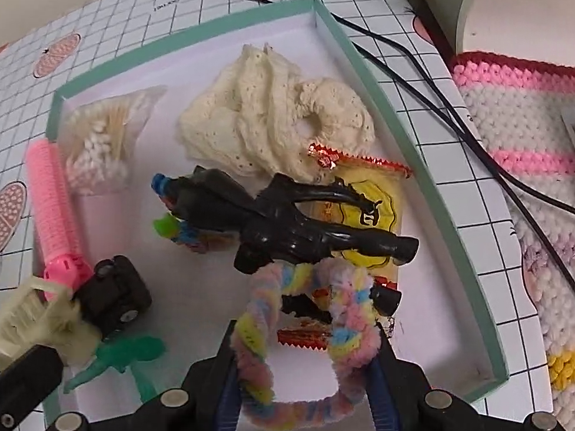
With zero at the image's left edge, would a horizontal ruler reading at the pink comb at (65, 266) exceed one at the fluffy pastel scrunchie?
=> No.
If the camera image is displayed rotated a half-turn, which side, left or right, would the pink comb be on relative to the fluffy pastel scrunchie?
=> Right.
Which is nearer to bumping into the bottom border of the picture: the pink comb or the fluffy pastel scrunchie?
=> The fluffy pastel scrunchie.
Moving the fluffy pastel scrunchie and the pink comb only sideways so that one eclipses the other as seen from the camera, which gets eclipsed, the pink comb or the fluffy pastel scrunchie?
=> The pink comb.
